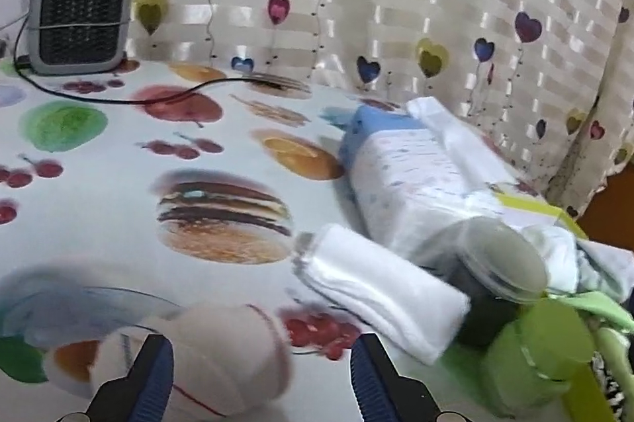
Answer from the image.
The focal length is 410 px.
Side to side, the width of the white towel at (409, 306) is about 4.3 cm.
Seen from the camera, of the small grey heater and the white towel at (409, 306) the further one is the small grey heater.
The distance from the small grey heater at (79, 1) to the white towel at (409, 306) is 43.4 cm.
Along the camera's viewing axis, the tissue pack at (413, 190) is 24.8 cm out.
